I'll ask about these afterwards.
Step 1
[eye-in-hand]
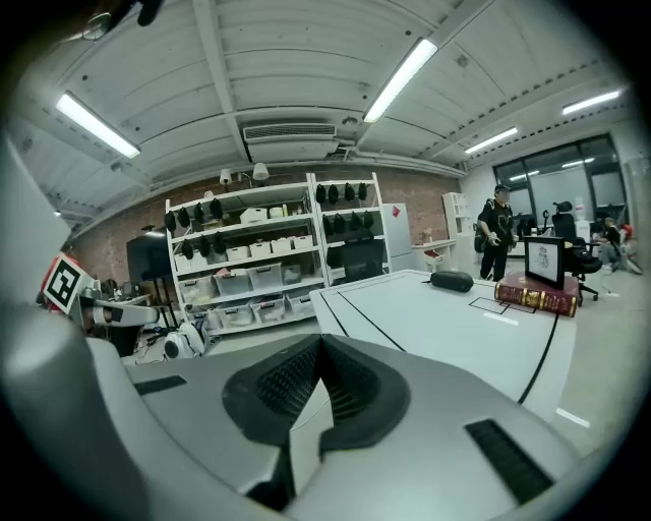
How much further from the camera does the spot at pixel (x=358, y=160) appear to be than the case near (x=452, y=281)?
~7 feet.
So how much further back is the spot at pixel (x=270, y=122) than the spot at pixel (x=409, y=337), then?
~5 feet.
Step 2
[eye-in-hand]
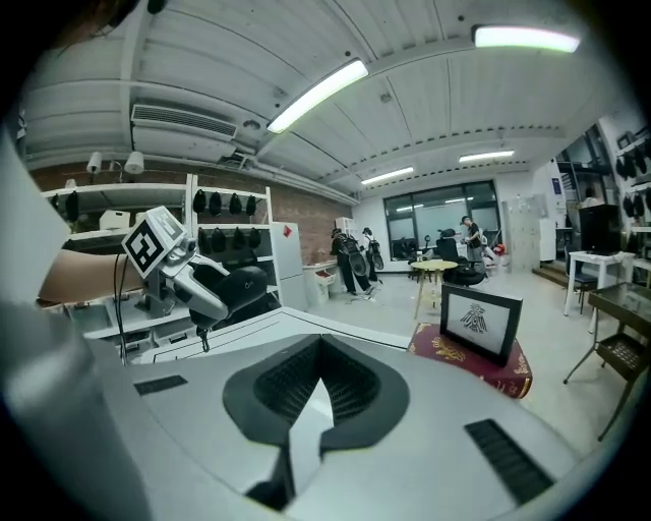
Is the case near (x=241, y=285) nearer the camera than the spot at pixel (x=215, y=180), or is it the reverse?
The case near (x=241, y=285).
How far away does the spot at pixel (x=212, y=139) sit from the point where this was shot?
~5 feet.
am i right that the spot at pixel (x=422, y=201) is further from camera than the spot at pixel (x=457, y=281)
Yep.
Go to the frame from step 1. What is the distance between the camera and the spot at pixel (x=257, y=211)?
~6 feet.
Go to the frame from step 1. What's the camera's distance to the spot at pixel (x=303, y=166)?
~8 feet.
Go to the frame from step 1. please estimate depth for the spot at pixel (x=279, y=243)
~6 feet.
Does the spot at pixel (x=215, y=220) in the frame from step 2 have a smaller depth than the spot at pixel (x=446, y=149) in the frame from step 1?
Yep.
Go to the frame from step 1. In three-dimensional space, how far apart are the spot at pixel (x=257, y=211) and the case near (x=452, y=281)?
~6 feet.
